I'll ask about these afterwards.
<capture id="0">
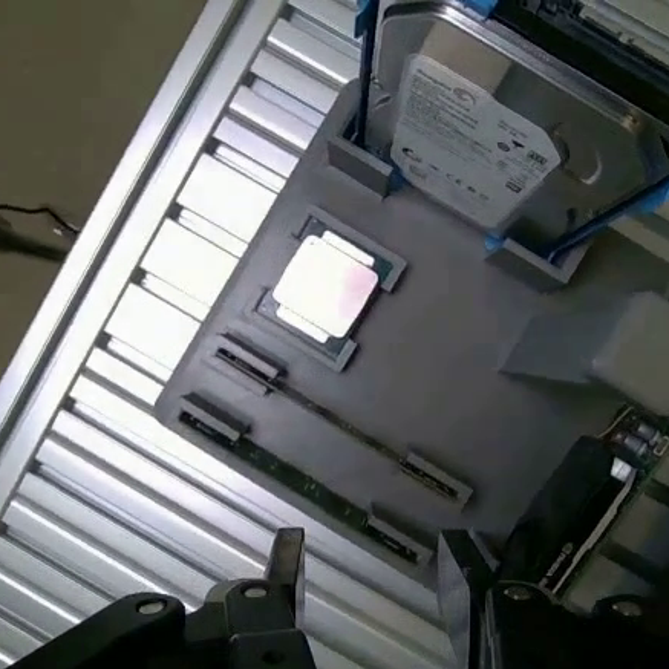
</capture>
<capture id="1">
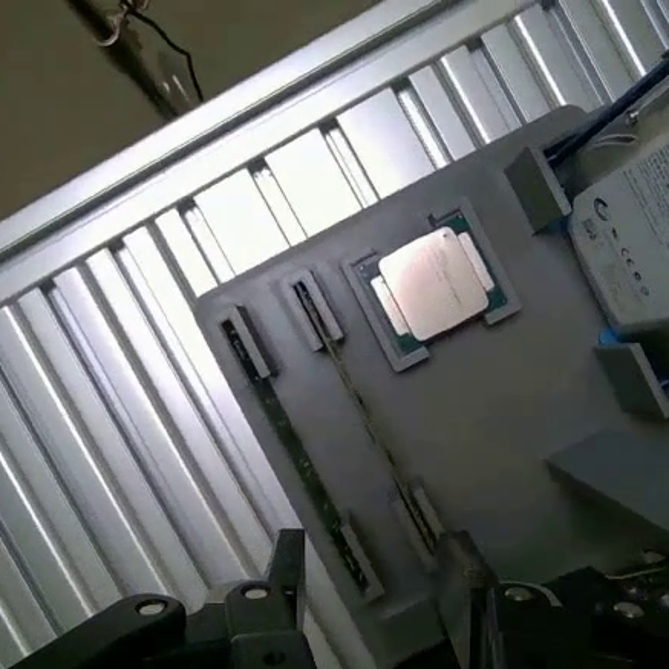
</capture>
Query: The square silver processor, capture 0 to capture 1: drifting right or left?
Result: Right.
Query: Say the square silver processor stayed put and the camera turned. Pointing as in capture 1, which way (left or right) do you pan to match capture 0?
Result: Right.
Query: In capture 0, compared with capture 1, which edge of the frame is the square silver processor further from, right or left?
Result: Right.
